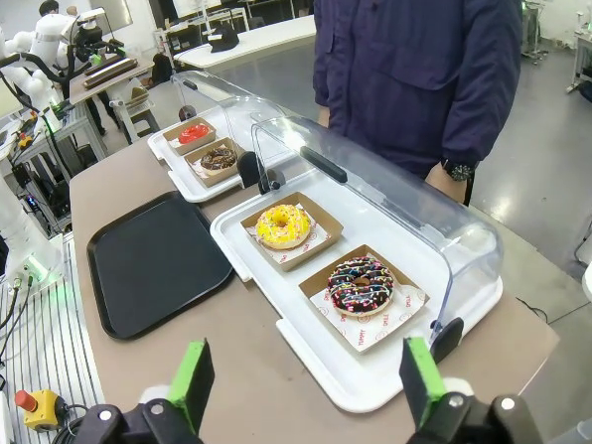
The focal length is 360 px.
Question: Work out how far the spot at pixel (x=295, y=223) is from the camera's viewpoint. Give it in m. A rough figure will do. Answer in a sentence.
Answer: In this image, the depth of the spot at pixel (x=295, y=223) is roughly 0.58m.

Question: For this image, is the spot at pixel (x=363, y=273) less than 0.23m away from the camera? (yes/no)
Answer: No

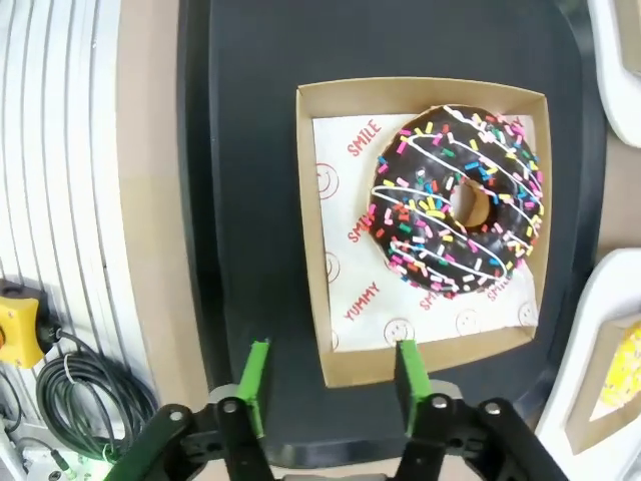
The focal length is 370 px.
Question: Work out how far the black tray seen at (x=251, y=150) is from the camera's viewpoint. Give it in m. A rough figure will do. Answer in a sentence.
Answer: In this image, the depth of the black tray seen at (x=251, y=150) is roughly 0.16m.

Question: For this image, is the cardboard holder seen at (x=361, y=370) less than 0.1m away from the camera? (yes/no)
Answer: No

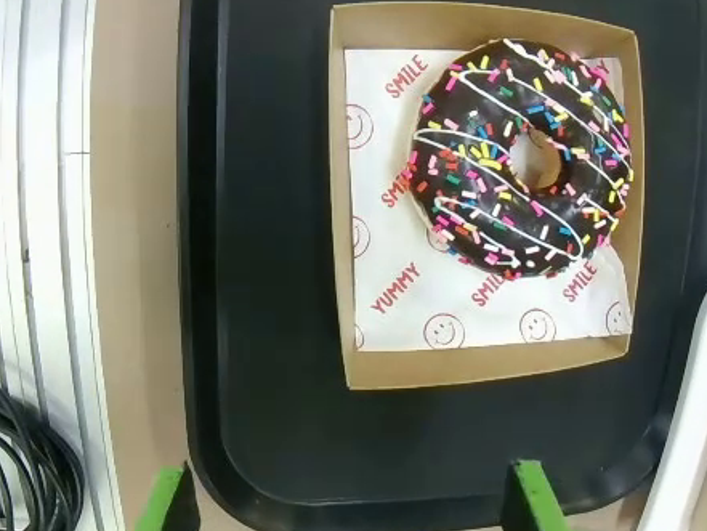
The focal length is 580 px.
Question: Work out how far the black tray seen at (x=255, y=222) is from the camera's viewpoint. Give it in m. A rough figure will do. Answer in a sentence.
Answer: In this image, the depth of the black tray seen at (x=255, y=222) is roughly 0.22m.

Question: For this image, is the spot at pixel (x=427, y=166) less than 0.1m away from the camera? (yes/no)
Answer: No

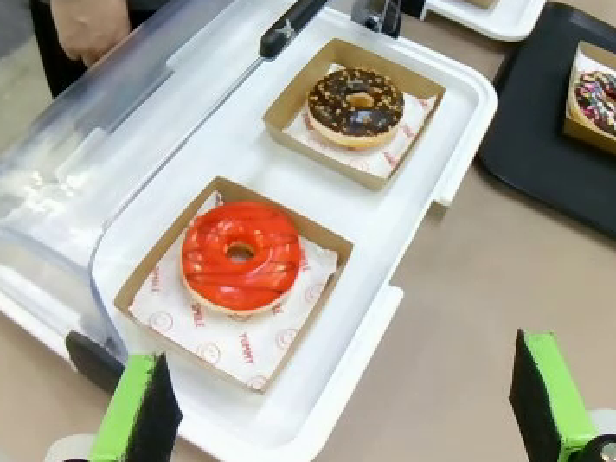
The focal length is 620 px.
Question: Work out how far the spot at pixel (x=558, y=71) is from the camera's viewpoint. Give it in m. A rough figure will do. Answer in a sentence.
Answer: In this image, the depth of the spot at pixel (x=558, y=71) is roughly 0.67m.

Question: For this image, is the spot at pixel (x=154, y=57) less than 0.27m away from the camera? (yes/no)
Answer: No

